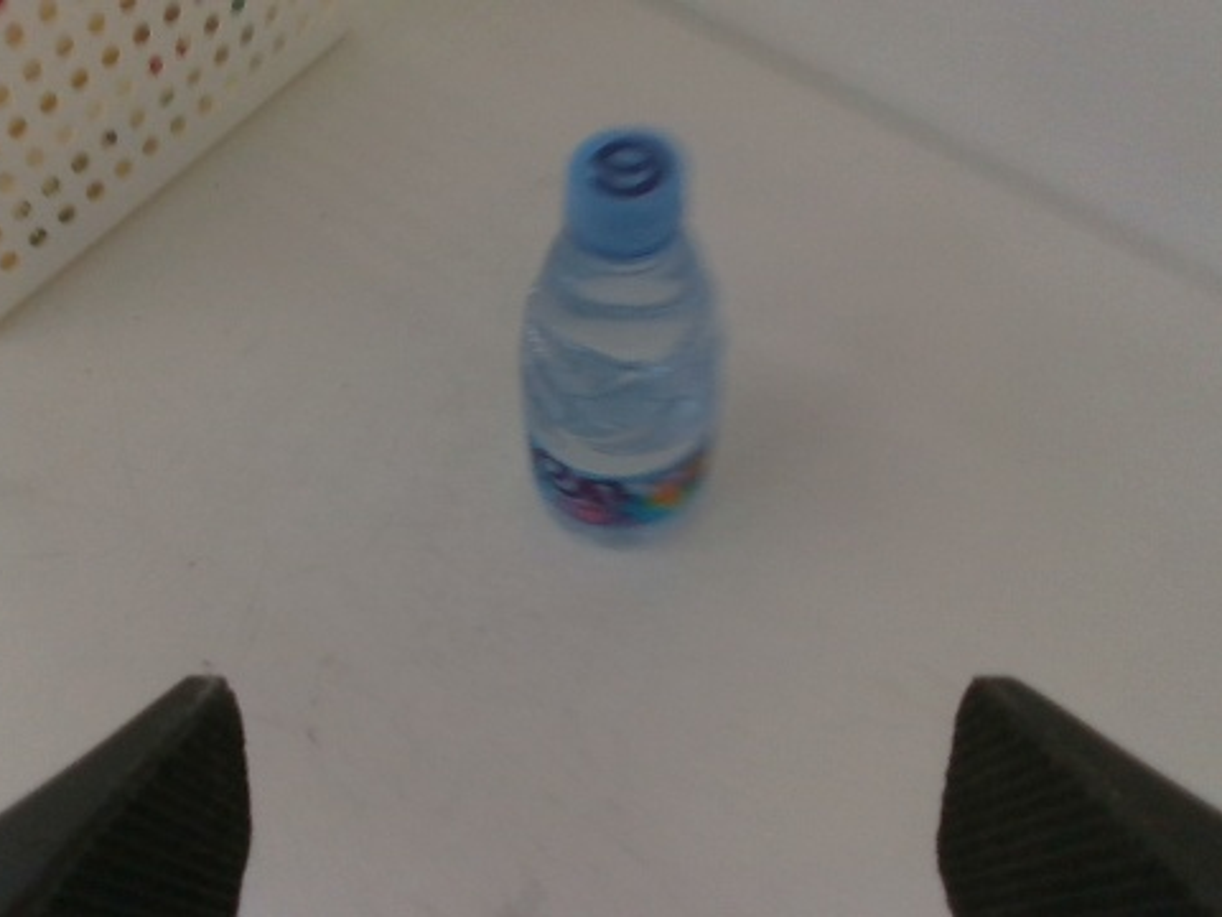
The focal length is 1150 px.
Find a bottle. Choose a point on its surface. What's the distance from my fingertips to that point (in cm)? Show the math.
Where the fingertips would meet: pixel (596, 764), depth ≈ 11.9 cm
Bottle: pixel (619, 332), depth ≈ 30.7 cm
Forward = object depth - fingertip depth = 30.7 - 11.9 = 18.8 cm
Right of the fingertips ≈ 1.7 cm
Down from the fingertips ≈ -6.5 cm
Total distance = sqrt(forward^2 + right^2 + down^2) = sqrt(18.8^2 + 1.7^2 + (-6.5)^2) = 20.0 cm
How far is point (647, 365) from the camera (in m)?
0.317
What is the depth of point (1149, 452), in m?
0.430
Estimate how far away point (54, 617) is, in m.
0.424
